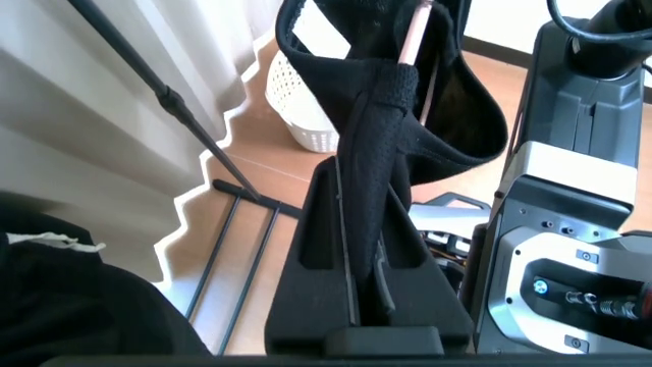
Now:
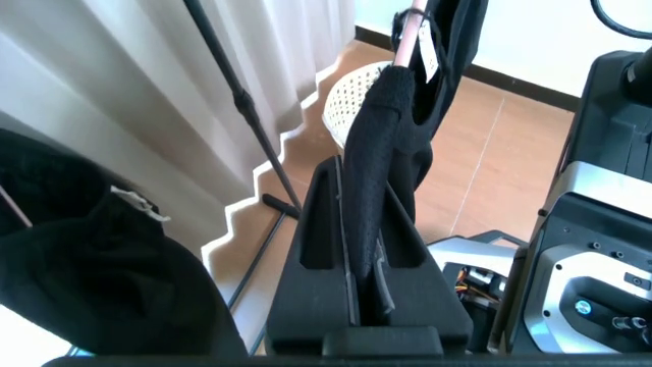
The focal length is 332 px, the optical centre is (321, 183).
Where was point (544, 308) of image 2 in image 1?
[507, 295]
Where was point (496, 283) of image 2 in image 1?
[453, 242]
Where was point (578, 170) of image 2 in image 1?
[531, 151]
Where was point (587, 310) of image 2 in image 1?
[544, 289]
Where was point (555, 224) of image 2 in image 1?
[512, 207]
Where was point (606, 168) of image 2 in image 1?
[556, 146]
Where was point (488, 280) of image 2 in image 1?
[445, 240]
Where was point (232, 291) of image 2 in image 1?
[196, 283]
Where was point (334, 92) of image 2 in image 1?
[276, 64]
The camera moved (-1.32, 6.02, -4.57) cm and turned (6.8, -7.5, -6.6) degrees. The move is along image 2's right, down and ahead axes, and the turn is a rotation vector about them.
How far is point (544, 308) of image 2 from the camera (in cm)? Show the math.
Match in image 1: (507, 295)
Lens distortion: small
Corrected for the turn = (507, 295) rotated by (-6.8, 7.5, 6.6) degrees = (563, 380)
Parallax in y = 380 − 308 = 72 px
Pixels from centre = 380 − 183 = 197 px
Depth = (focal length × move down − pixels from centre × move ahead) ÷ parallax = (332 × 6.02 − 197 × (-4.57)) ÷ 72 = (1998.64 − (-900.29)) ÷ 72 = 2898.93 ÷ 72 = 40.3 cm
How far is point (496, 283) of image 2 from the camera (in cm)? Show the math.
Match in image 1: (453, 242)
Lens distortion: small
Corrected for the turn = (453, 242) rotated by (-6.8, 7.5, 6.6) degrees = (501, 308)
Parallax in y = 308 − 283 = 25 px
Pixels from centre = 308 − 183 = 125 px
Depth = (focal length × move down − pixels from centre × move ahead) ÷ parallax = (332 × 6.02 − 125 × (-4.57)) ÷ 25 = (1998.64 − (-571.25)) ÷ 25 = 2569.89 ÷ 25 = 102.8 cm
